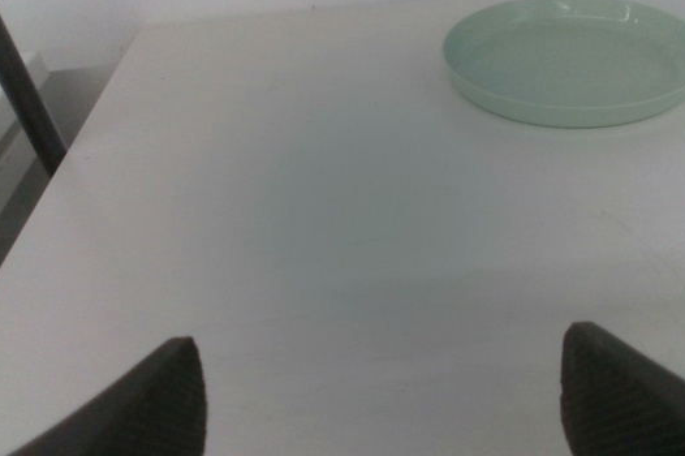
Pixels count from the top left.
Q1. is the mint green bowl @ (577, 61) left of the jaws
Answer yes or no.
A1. no

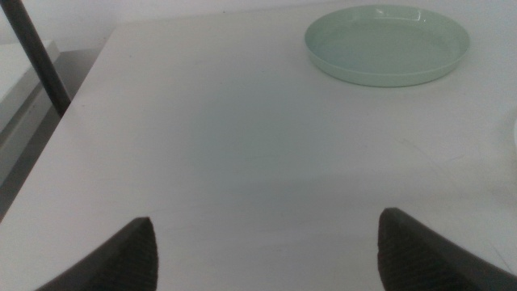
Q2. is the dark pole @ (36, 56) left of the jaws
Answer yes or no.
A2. yes

